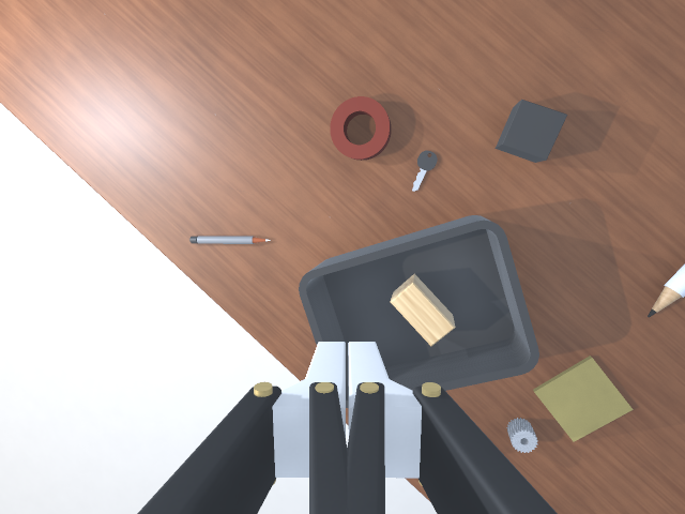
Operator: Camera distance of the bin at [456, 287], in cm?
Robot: ~43cm
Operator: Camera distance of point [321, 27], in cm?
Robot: ~42cm
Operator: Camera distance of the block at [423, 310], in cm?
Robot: ~40cm
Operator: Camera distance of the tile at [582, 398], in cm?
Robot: ~42cm
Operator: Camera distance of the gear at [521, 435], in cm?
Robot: ~42cm
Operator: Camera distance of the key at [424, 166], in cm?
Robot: ~42cm
